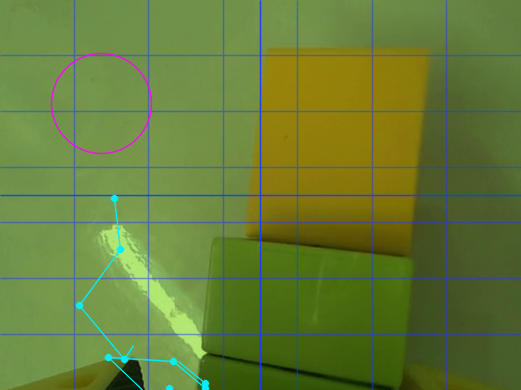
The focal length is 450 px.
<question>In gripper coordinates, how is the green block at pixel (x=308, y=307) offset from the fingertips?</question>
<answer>7 mm right, 24 mm up, 6 mm back</answer>
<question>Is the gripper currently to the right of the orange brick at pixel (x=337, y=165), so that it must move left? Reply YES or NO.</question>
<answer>NO</answer>
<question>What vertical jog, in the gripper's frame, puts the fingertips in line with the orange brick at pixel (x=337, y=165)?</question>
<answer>43 mm up</answer>
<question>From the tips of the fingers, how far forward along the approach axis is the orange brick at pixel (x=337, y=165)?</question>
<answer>approx. 12 mm</answer>
